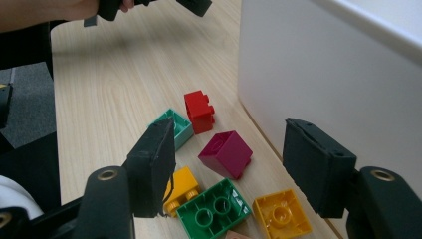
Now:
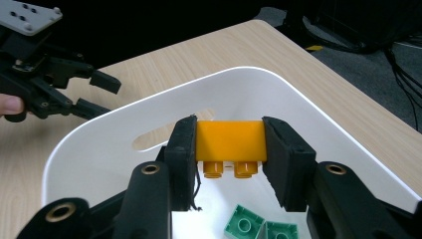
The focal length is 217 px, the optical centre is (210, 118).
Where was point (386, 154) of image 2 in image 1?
out of view
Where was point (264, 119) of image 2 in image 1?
on the gripper
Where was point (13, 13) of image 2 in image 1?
out of view
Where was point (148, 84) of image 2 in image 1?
[220, 9]
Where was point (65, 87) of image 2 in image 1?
out of view
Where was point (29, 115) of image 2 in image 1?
[107, 30]
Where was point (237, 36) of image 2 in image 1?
out of view
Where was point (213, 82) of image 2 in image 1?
out of view
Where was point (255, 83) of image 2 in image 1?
out of view
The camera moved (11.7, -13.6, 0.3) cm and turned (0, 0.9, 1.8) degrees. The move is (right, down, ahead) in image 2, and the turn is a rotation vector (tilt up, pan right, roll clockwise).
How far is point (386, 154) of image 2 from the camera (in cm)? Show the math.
Same point in image 1: out of view, so can't triangulate
Depth by eye ≈ 29.3 cm
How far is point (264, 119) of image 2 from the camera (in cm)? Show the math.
Same point in image 1: it moves with the camera, so can't triangulate
Depth by eye ≈ 10.1 cm
